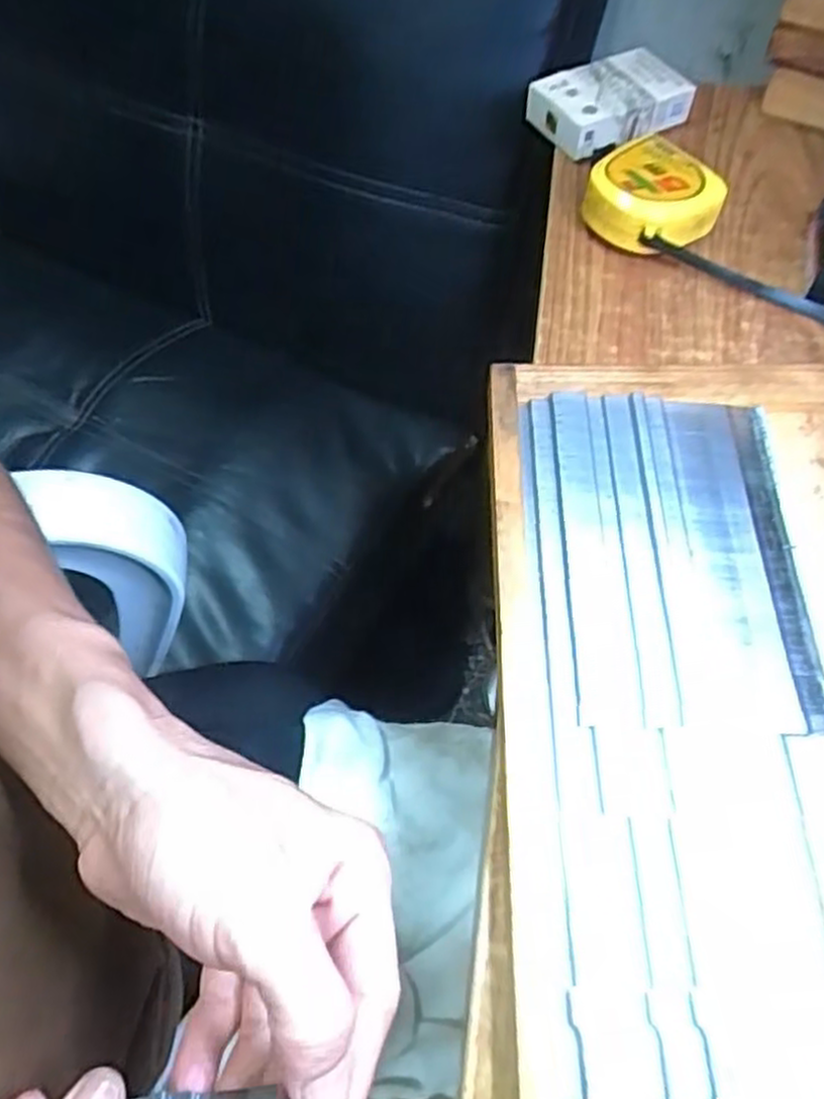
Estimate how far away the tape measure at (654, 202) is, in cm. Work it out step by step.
Opposite edges: (583, 196), (727, 195)
True span ≈ 8.0 cm
Span in the image = √((727 - 583)² + (196 - 195)²) = 144 px
Focal length ≈ 760 px
Depth = focal length × true span / span in the image = 760 × 8.0 / 144 = 42.2 cm
